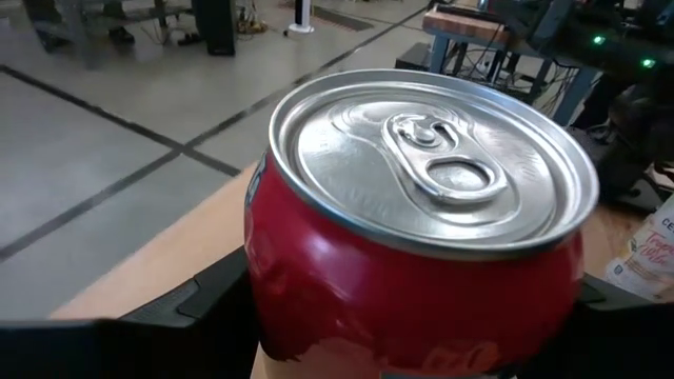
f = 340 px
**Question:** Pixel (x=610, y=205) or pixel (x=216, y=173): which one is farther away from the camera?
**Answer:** pixel (x=216, y=173)

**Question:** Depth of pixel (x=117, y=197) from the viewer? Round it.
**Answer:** 5 ft

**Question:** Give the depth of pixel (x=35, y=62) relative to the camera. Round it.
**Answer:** 9 ft

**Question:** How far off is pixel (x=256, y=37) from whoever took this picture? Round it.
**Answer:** 12 ft

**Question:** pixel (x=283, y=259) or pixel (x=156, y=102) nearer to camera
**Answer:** pixel (x=283, y=259)

